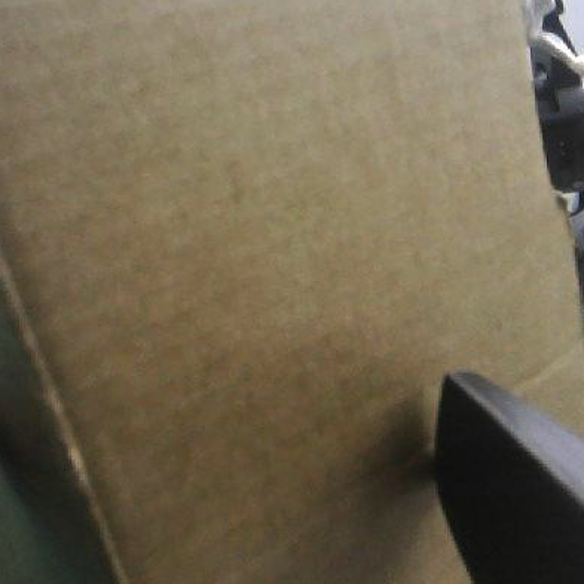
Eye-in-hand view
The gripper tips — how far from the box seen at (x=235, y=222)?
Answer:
That's about 4.1 centimeters.
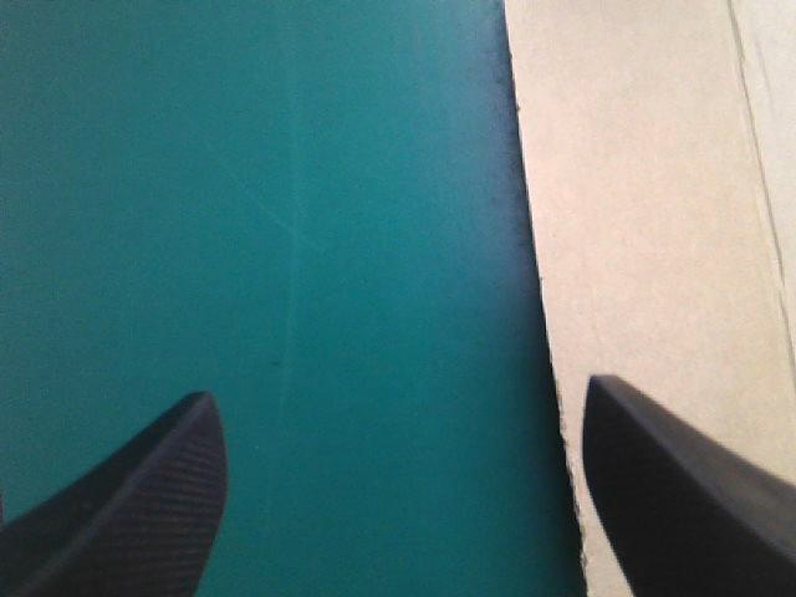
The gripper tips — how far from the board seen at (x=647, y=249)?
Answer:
That's about 18.6 centimeters.
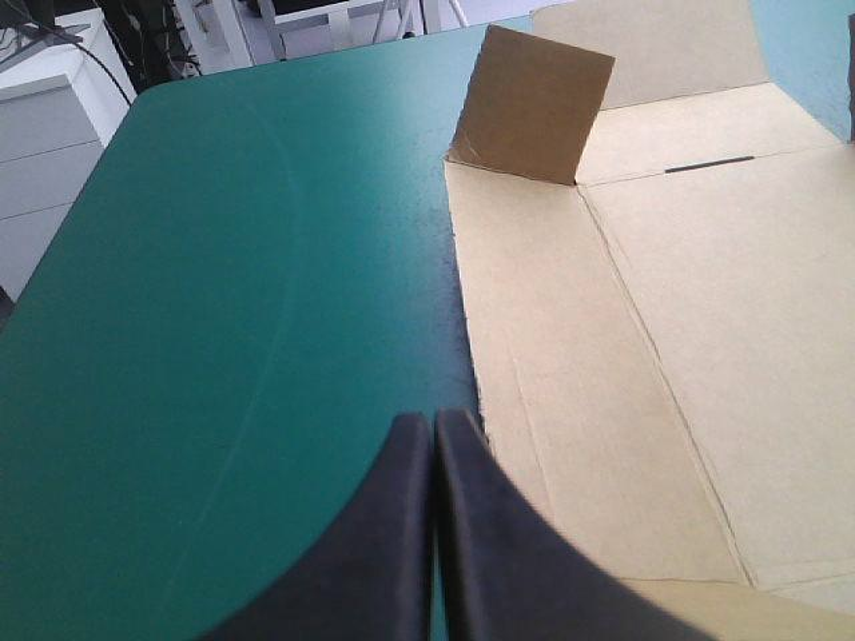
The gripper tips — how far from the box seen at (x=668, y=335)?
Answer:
That's about 26.4 centimeters.
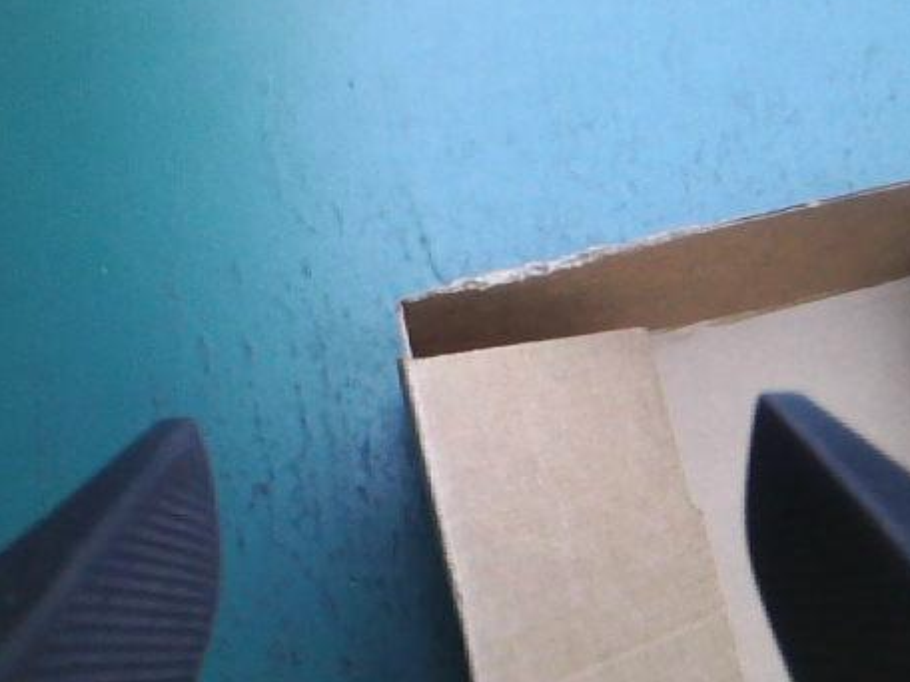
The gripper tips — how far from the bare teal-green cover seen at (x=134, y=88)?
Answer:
That's about 32.7 centimeters.
